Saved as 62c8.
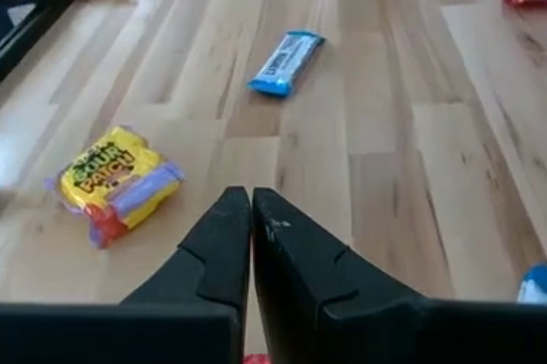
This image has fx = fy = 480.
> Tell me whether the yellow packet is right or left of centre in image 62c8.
left
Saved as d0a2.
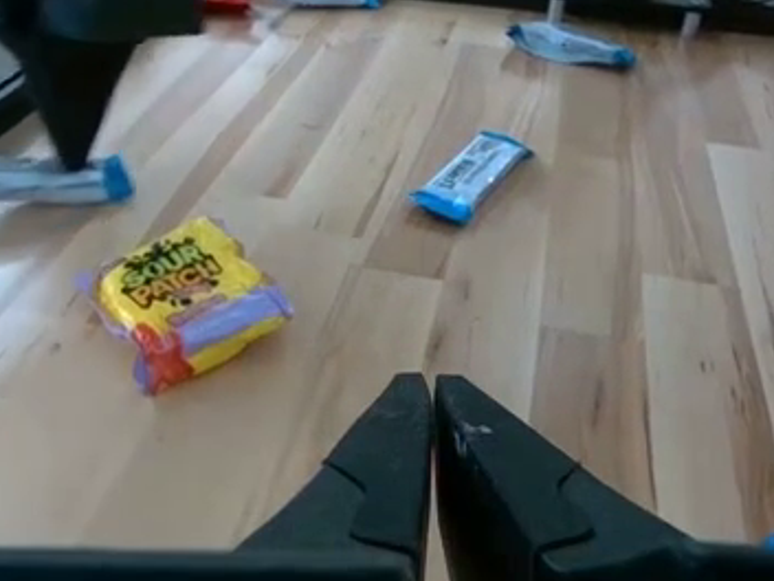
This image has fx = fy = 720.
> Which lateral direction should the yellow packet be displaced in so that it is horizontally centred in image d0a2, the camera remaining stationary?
right
